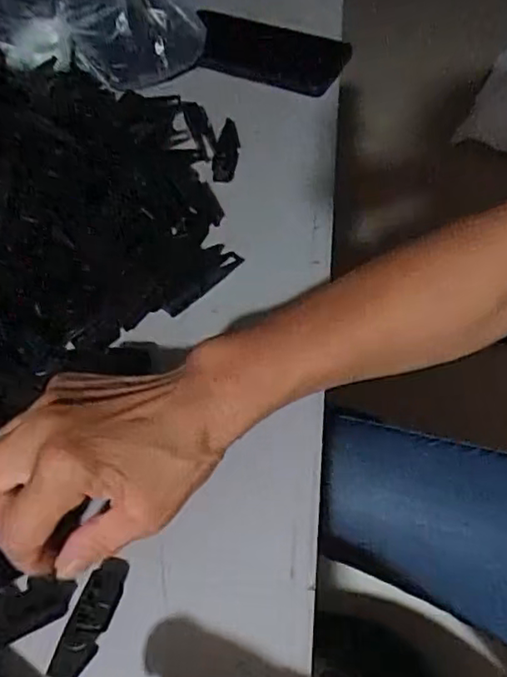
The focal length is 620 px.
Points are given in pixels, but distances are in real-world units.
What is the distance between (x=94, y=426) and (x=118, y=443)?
0.013 metres

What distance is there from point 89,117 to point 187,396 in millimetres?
300

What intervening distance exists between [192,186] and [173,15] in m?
0.180

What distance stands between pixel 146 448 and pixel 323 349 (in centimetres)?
9.8

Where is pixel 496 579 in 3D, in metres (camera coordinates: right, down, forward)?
(0.162, 0.161, 0.411)

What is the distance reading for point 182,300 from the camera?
16.31 inches

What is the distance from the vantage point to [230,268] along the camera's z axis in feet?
1.414

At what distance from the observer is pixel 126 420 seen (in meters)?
0.273

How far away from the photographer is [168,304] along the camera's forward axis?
41.2 cm

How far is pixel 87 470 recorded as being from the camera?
253mm

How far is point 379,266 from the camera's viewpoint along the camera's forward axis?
32.6 cm

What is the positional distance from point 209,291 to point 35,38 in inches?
10.76

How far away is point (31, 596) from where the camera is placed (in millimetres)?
296

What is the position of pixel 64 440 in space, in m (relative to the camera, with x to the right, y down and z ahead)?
(-0.079, 0.042, 0.256)

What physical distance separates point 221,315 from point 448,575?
23.4 cm

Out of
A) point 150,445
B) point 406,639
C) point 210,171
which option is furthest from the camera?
point 406,639

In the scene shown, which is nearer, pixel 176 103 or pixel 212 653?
pixel 212 653

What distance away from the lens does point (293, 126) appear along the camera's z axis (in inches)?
21.23

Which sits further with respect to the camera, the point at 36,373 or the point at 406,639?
the point at 406,639

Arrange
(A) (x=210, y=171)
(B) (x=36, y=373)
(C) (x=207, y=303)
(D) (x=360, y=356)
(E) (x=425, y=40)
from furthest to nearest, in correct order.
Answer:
(E) (x=425, y=40)
(A) (x=210, y=171)
(C) (x=207, y=303)
(B) (x=36, y=373)
(D) (x=360, y=356)

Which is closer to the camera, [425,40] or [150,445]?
[150,445]

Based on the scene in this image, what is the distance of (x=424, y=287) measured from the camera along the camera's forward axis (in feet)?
1.018

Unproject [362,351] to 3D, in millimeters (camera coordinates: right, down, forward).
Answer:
(55, 7, 316)
